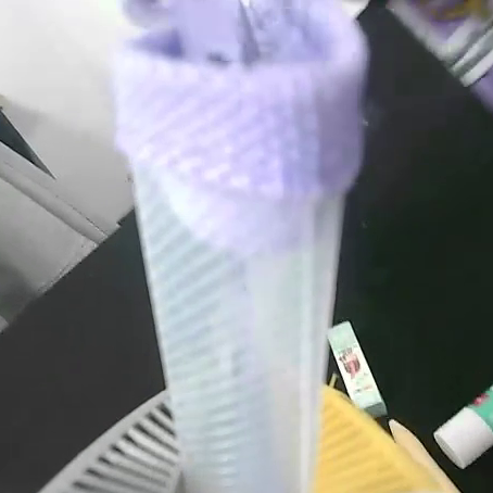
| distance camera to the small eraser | 300 mm. |
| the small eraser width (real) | 17 mm. |
